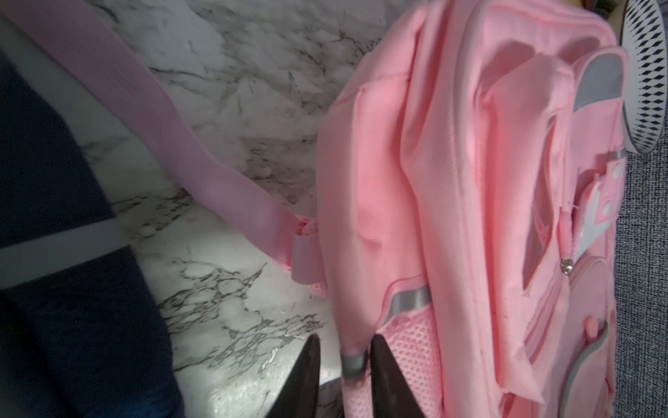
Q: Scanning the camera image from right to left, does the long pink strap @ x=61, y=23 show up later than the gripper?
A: Yes
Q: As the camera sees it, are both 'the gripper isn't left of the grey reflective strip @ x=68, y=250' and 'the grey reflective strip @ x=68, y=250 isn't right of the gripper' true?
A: Yes
